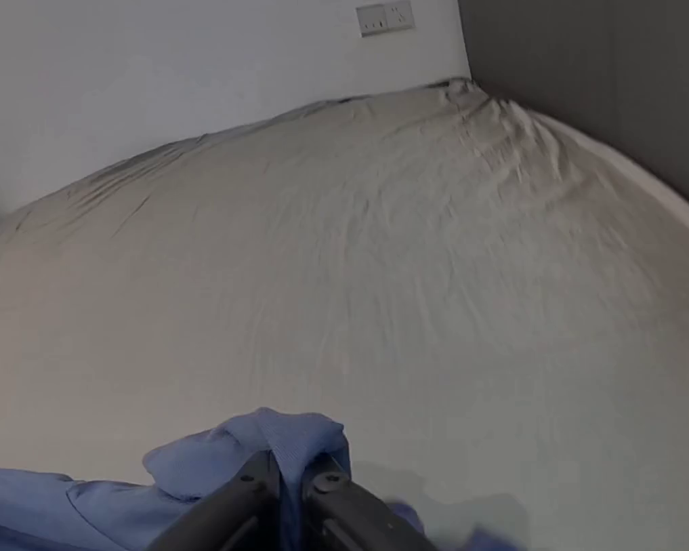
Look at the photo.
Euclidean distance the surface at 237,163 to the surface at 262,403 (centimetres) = 70.3
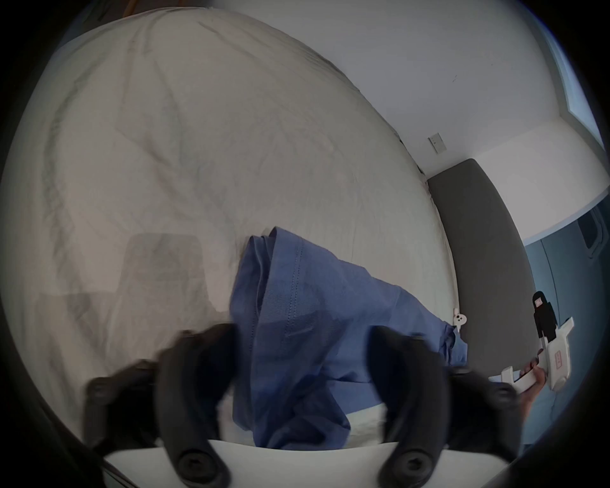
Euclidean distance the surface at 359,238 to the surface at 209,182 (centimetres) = 18.3
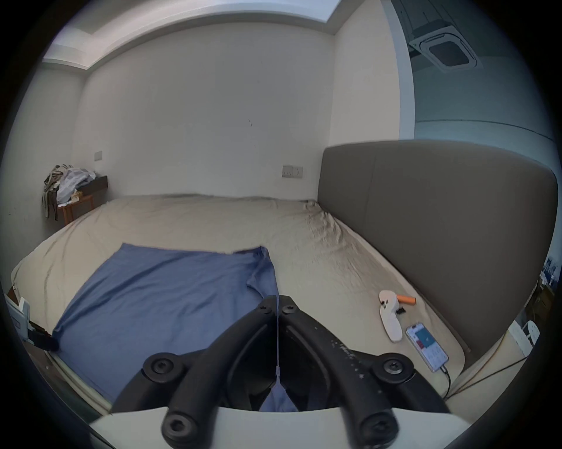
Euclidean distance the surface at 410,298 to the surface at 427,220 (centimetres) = 25.0
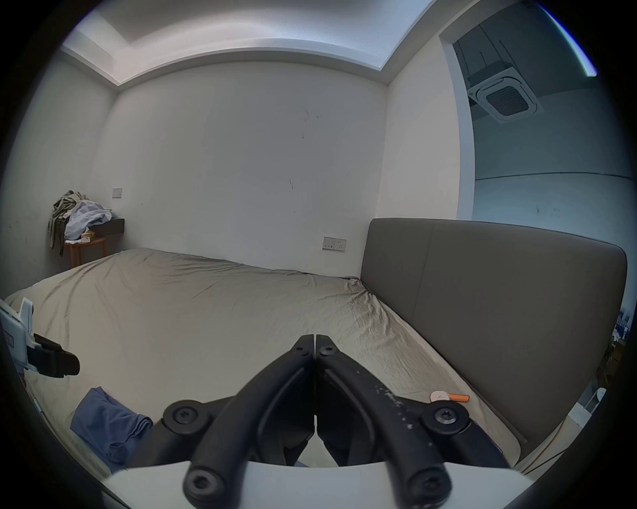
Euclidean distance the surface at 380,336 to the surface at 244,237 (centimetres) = 114.4
